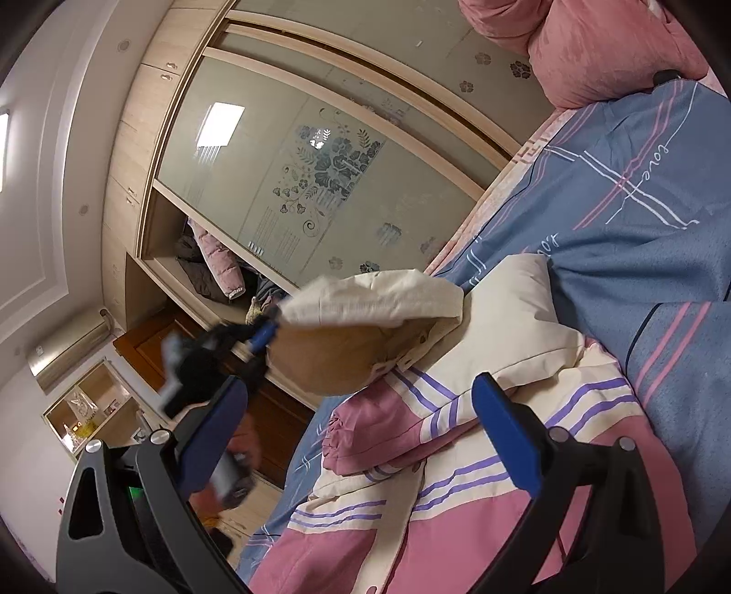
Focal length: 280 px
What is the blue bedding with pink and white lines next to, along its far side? A large wardrobe with sliding doors
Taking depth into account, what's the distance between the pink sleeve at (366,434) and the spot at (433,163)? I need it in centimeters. 86.6 centimeters
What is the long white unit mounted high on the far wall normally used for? It is normally used to cool or heat the air in the room.
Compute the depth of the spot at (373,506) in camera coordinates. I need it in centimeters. 28.3 centimeters
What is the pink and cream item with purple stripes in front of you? A jacket
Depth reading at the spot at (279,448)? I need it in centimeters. 197.2 centimeters
